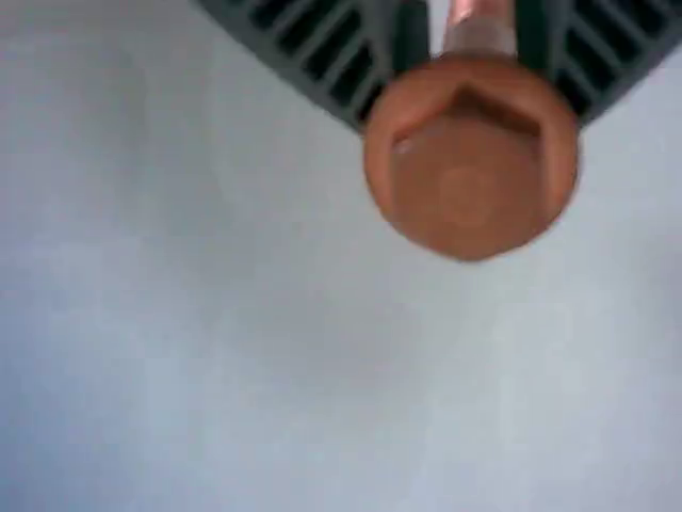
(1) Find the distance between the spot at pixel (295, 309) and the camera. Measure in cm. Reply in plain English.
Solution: Approximately 23.3 cm.
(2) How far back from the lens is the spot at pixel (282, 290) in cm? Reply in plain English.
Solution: Estimated at 23.1 cm.
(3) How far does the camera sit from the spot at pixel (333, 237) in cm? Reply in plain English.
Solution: I'd say 22.9 cm.
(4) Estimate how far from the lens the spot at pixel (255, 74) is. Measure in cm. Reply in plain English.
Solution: About 21.5 cm from the camera.
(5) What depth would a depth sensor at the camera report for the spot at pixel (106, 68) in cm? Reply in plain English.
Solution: It's roughly 21.0 cm from the lens.
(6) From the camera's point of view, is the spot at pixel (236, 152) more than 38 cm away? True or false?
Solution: false
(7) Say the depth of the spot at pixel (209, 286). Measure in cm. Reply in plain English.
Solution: It's about 22.8 cm away.
